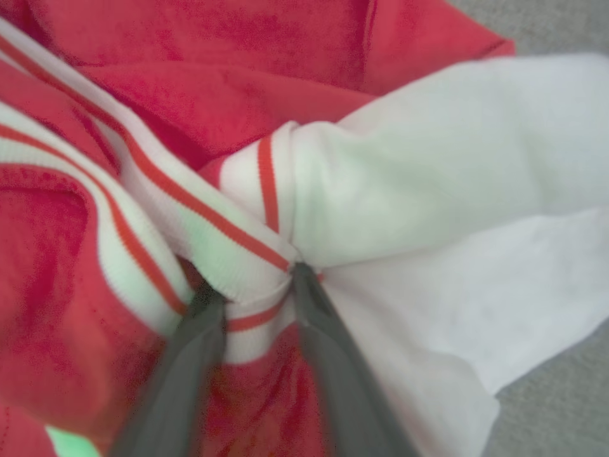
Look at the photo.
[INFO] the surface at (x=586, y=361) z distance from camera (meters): 0.110
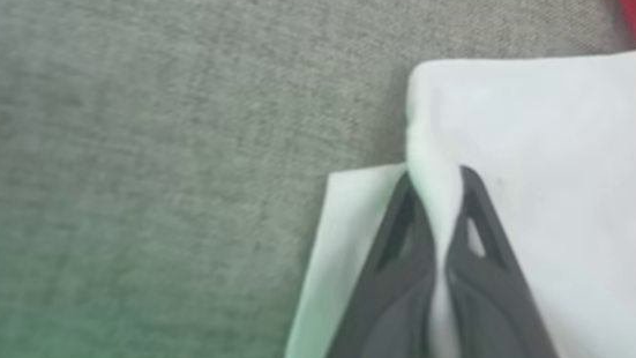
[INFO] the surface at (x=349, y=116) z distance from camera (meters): 0.101
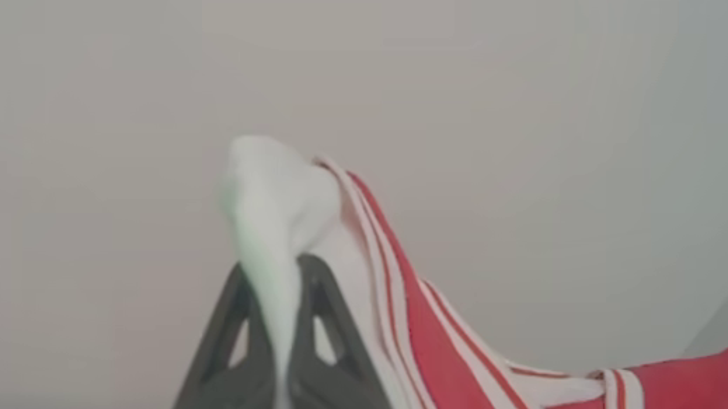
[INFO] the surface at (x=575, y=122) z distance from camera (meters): 0.411
